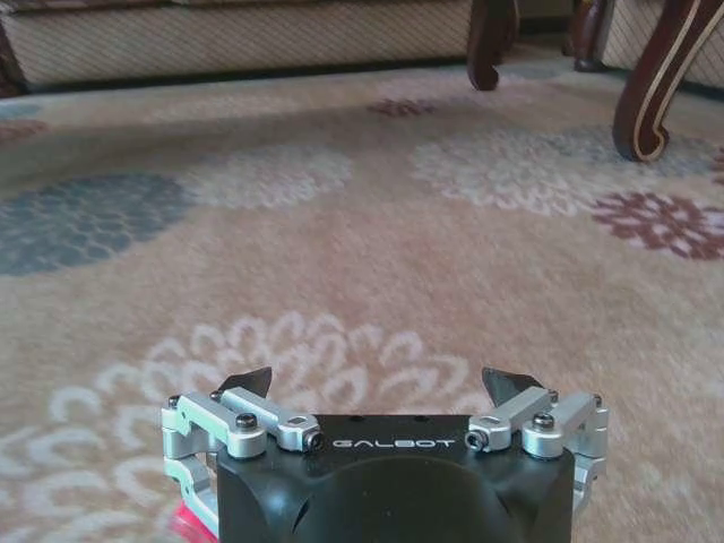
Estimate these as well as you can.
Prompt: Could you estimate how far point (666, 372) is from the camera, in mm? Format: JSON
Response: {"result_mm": 402}

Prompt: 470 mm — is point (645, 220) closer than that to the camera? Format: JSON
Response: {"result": false}

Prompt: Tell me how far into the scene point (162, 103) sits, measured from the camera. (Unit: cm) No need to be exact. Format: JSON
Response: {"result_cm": 141}

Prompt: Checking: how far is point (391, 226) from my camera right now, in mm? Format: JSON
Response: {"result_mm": 656}

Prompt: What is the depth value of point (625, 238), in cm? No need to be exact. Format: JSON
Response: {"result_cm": 61}

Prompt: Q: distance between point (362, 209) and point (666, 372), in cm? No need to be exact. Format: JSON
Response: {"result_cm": 45}

